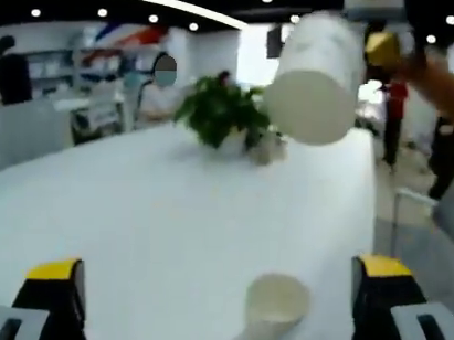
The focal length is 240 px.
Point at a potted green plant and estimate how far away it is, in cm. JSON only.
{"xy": [223, 113], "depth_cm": 75.9}
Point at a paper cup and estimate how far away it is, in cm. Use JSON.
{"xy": [312, 94], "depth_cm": 11.5}
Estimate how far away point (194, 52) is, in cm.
655.8
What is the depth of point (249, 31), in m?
5.577
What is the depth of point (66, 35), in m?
3.822
